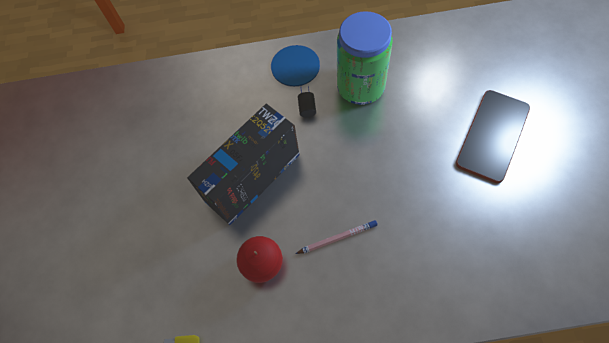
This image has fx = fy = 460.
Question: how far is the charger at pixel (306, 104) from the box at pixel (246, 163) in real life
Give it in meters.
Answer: 0.177 m

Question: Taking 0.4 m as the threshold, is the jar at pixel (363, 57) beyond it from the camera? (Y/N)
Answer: Y

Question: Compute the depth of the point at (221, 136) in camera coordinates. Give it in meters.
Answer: 0.775 m

